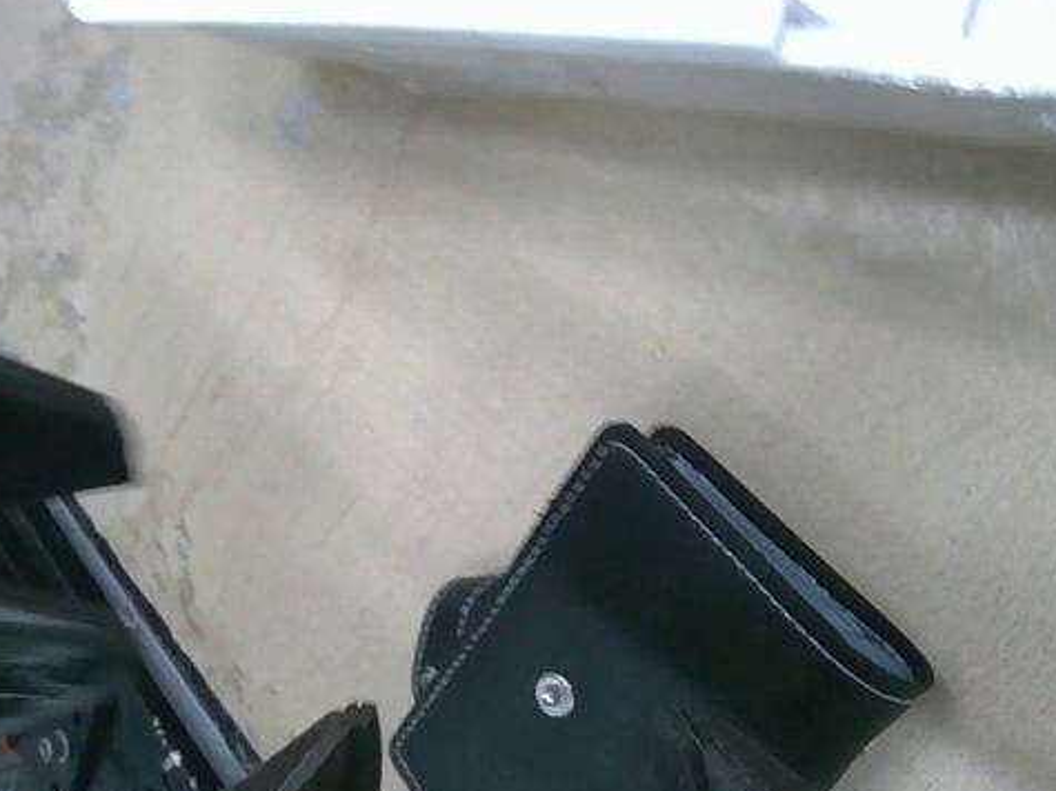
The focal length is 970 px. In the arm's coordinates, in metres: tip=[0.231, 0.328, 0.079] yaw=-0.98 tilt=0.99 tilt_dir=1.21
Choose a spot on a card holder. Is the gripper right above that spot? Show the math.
Card holder: pixel (663, 605)
Going straight down, the gripper lands at: (670, 647)
Offset right in the image ≈ -0.002 m
Offset up in the image ≈ 0.008 m
Image right, in the arm's axes = (cos(yaw), sin(yaw)) = (cos(-0.98), sin(-0.98)) = (0.557, -0.830)
Image up, in the arm's axes = (-sin(yaw), cos(yaw)) = (0.830, 0.557)
Move = offset right × image right + offset up × image up = -0.002 × (0.557, -0.830) + 0.008 × (0.830, 0.557) = (0.006, 0.006) m
Target = tip + move = (0.231, 0.328) + (0.006, 0.006) = (0.237, 0.334) m
Distance to move = √(0.006² + 0.006²) = 0.008 m
Lined up (within 0.02 m)? 0.008 < 0.02, so yes
